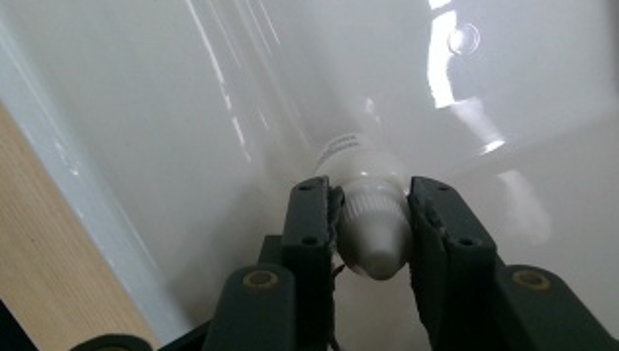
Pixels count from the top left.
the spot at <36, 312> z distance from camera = 22.1 cm
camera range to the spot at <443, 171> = 18.2 cm
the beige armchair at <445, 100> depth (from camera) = not in frame
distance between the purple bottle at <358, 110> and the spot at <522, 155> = not in the image
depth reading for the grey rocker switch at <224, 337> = no grey rocker switch in view
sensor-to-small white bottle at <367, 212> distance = 9.4 cm
